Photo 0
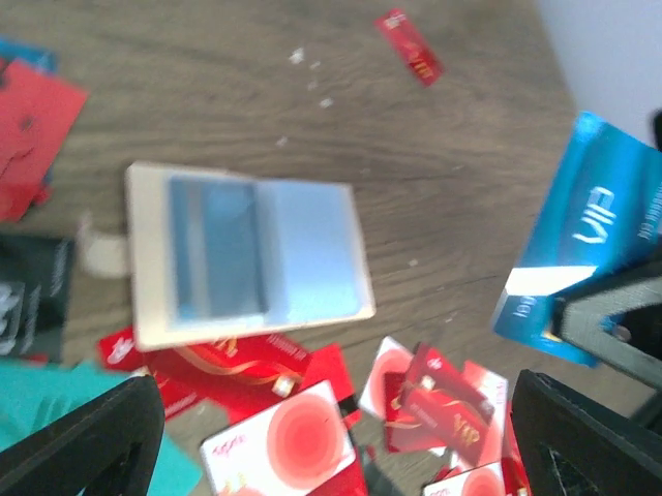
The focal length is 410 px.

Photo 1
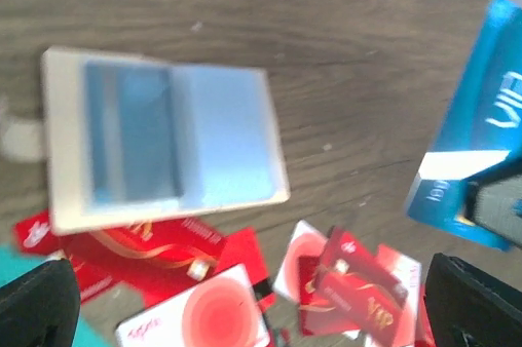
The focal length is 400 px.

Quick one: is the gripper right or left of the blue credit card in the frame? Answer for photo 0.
Left.

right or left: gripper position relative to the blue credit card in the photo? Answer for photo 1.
Left.

